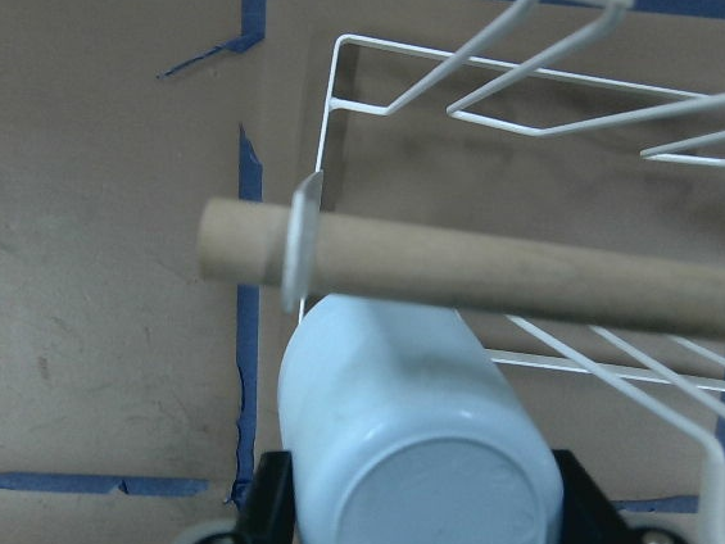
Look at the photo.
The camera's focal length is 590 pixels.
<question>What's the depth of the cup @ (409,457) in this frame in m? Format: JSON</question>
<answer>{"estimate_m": 0.118}</answer>
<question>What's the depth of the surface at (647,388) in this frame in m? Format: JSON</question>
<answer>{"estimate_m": 0.286}</answer>
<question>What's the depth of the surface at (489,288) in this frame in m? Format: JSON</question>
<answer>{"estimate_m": 0.096}</answer>
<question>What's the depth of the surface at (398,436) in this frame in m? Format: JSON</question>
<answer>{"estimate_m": 0.118}</answer>
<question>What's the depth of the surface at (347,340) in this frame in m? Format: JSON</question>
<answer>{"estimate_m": 0.156}</answer>
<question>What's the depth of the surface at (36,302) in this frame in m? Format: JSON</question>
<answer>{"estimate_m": 0.273}</answer>
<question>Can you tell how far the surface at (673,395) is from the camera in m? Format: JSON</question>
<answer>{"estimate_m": 0.288}</answer>
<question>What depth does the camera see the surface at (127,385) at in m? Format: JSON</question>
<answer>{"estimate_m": 0.282}</answer>
